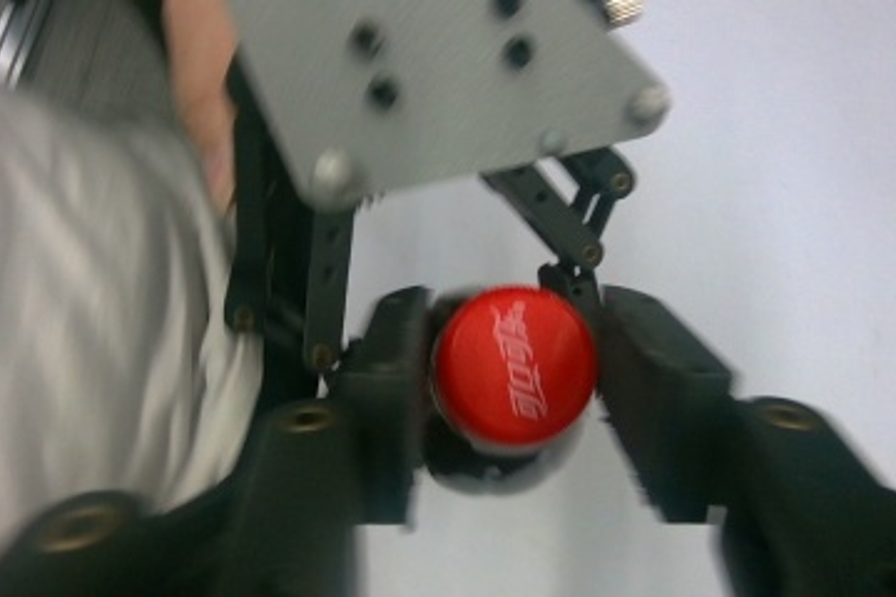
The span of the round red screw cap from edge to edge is 2.9 centimetres.
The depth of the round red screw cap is 9.5 centimetres.
